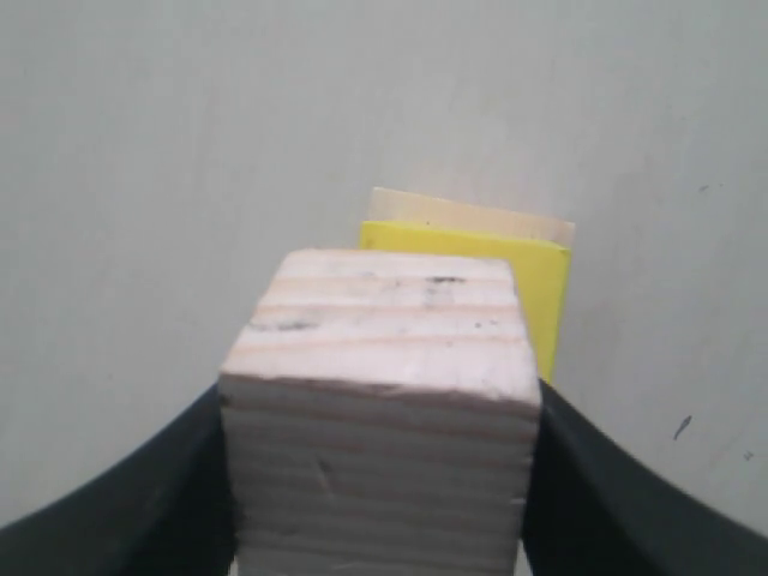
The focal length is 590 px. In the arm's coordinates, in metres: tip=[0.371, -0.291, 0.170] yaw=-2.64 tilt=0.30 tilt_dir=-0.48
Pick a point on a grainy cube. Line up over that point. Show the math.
Grainy cube: at (384, 409)
Going straight down, the gripper lands at: (390, 418)
Gap right in the picture ≈ 0.005 m
Gap up in the picture ≈ 0.015 m
Picture right, in the arm's axes = (cos(yaw), sin(yaw)) = (cos(-2.64), sin(-2.64)) = (-0.877, -0.481)
Picture up, in the arm's axes = (-sin(yaw), cos(yaw)) = (0.481, -0.877)
Move = gap right * picture right + gap up * picture up = 0.005 * (-0.877, -0.481) + 0.015 * (0.481, -0.877) = (0.003, -0.016) m
Target = tip + move = (0.371, -0.291) + (0.003, -0.016) = (0.374, -0.307) m
Length of the move = sqrt(0.003^2 + (-0.016)^2) = 0.016 m
Already lined up (within 0.02 m)? 0.016 < 0.02, so yes
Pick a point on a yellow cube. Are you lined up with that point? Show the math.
Yellow cube: at (534, 282)
Going straight down, the gripper lands at: (390, 418)
Gap right in the picture ≈ 0.032 m
Gap up in the picture ≈ 0.021 m
Picture right, in the arm's axes = (cos(yaw), sin(yaw)) = (cos(-2.64), sin(-2.64)) = (-0.877, -0.481)
Picture up, in the arm's axes = (-sin(yaw), cos(yaw)) = (0.481, -0.877)
Move = gap right * picture right + gap up * picture up = 0.032 * (-0.877, -0.481) + 0.021 * (0.481, -0.877) = (-0.018, -0.034) m
Target = tip + move = (0.371, -0.291) + (-0.018, -0.034) = (0.353, -0.325) m
Length of the move = sqrt((-0.018)^2 + (-0.034)^2) = 0.038 m
Lined up (within 0.02 m)? 0.038 >= 0.02, so no
